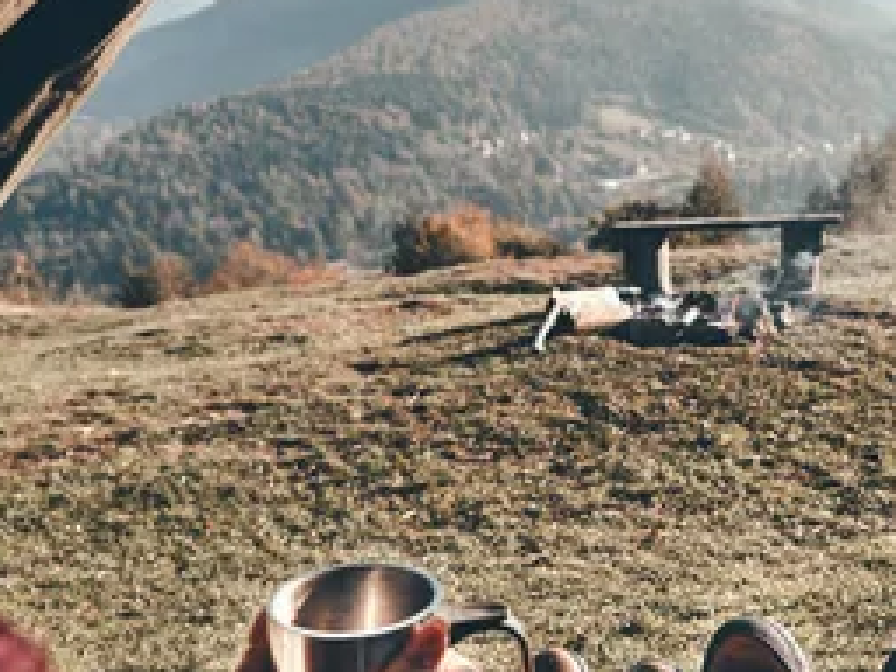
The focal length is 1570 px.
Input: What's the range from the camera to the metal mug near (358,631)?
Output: 67.7 centimeters
